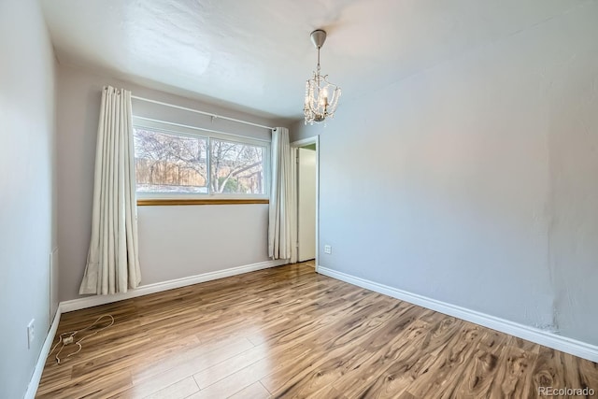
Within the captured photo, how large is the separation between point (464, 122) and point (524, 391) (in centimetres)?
205

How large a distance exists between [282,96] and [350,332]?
2786mm

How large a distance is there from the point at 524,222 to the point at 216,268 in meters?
3.45

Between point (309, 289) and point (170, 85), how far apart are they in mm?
2981

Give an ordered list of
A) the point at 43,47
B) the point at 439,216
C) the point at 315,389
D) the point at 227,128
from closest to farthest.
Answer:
the point at 315,389, the point at 43,47, the point at 439,216, the point at 227,128

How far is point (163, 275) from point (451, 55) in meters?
3.93

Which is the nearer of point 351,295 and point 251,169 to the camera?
point 351,295

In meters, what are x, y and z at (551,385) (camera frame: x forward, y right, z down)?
(1.47, 1.53, 1.13)

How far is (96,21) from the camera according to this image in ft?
5.93

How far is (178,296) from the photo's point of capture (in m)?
2.83

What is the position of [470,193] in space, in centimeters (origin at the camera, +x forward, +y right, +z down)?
(225, 159, -5)

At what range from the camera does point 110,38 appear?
2012mm

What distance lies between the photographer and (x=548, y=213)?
73.5 inches

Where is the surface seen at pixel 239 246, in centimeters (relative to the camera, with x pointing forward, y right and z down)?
(370, -90, 71)

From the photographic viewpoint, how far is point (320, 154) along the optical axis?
12.2 feet

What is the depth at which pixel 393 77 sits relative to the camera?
8.75ft

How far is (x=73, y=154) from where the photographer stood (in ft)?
8.05

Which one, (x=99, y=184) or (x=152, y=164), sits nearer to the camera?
(x=99, y=184)

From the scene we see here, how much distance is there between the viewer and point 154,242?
9.72ft

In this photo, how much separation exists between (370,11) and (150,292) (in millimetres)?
3544

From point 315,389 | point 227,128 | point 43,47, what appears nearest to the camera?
point 315,389

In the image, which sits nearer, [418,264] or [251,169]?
[418,264]

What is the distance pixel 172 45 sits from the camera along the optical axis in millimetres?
2088
